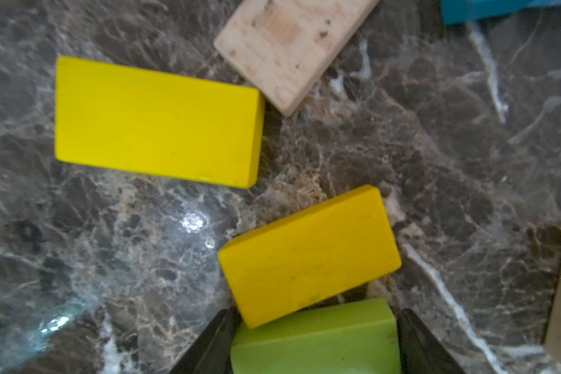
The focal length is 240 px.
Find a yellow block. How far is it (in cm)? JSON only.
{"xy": [309, 255], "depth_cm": 8.3}
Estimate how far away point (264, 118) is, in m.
0.09
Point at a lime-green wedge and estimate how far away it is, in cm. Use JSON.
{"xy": [316, 361], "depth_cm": 8.2}
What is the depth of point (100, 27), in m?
0.08
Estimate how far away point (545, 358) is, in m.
0.11
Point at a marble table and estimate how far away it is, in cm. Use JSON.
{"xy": [456, 140], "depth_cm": 9.4}
